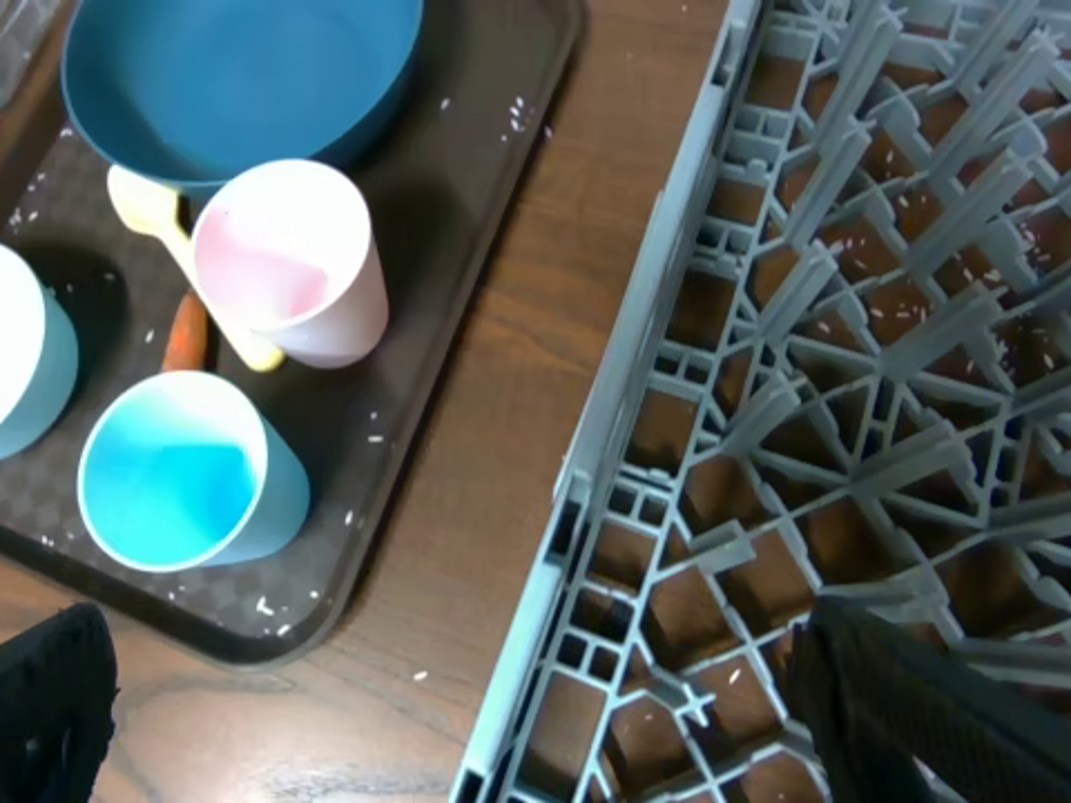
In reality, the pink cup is 7.6 centimeters wide.
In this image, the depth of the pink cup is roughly 33.5 centimeters.
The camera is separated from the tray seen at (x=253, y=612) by 33.7 centimeters.
